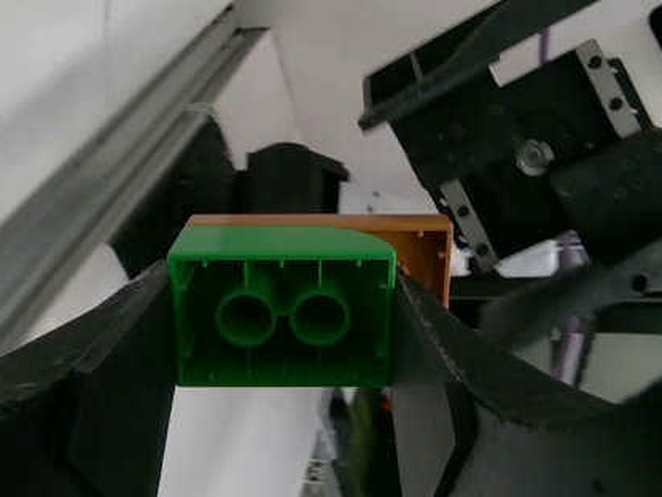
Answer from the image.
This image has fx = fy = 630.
Is the green lego at <284, 308> nearer than 6 centimetres to the camera or not? Format: JSON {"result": false}
Tell me the distance between the camera and the point at <131, 129>. Measure in centimetres. Format: JSON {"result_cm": 52.4}
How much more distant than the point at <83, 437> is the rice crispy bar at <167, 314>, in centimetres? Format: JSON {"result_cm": null}
